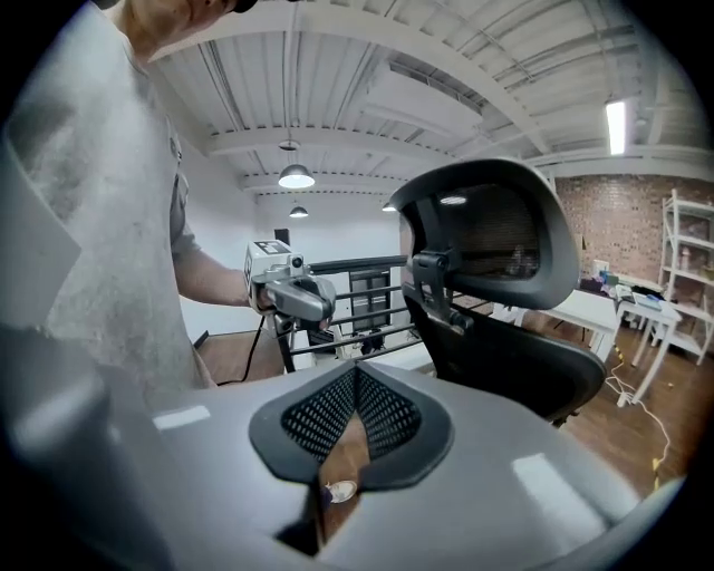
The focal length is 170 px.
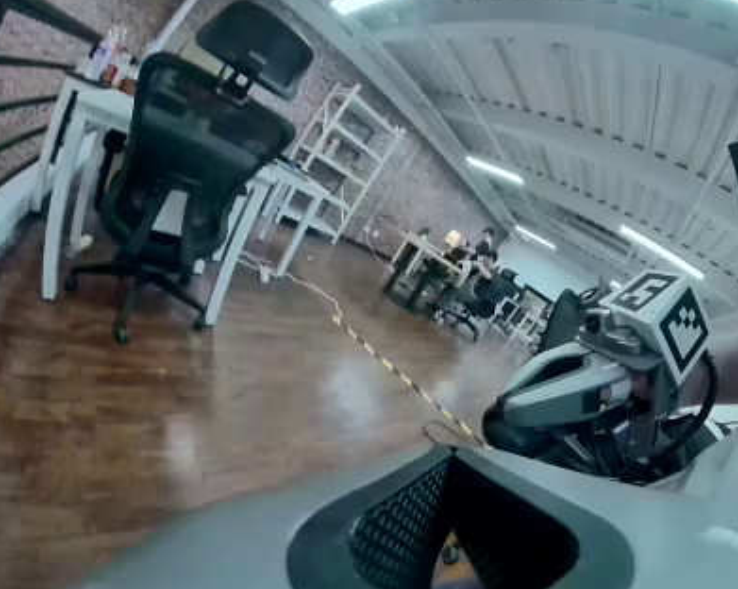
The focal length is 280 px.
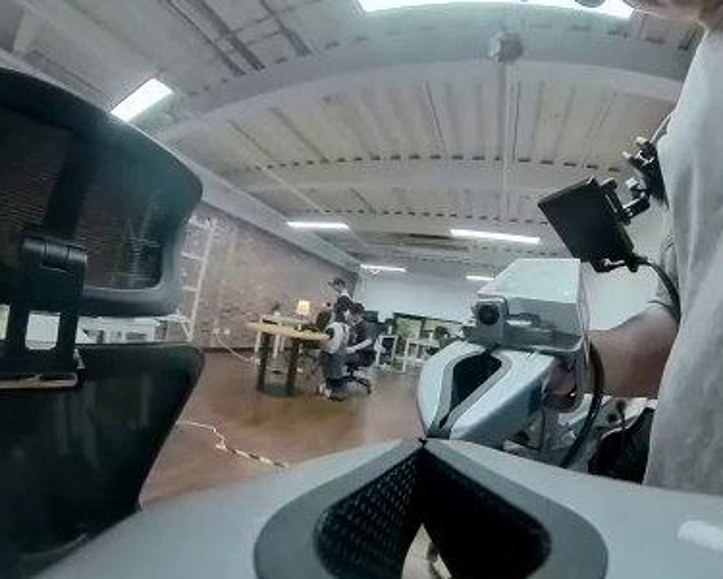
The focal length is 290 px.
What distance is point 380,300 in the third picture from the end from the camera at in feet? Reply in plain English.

Somewhere near 26.5 feet.

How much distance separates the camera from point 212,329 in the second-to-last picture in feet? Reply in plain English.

Somewhere near 4.7 feet.

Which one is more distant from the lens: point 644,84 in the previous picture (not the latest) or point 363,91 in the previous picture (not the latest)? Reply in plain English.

The farther one is point 363,91 in the previous picture (not the latest).

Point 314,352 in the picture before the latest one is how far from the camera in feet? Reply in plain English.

Estimated at 5.7 feet.

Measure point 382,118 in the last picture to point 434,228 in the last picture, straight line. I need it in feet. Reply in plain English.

It's about 8.0 feet.

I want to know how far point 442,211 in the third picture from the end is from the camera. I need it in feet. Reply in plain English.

Around 0.7 feet.

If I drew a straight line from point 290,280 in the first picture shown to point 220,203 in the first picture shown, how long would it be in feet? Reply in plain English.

~12.1 feet

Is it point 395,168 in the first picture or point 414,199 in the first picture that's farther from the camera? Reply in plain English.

The farther one is point 395,168 in the first picture.

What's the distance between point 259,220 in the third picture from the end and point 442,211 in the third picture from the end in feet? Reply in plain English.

Straight line: 21.1 feet.

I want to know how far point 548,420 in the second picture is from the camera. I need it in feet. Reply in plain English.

Point 548,420 in the second picture sits about 0.5 feet away.

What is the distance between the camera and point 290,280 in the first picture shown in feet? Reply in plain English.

Somewhere near 0.8 feet.

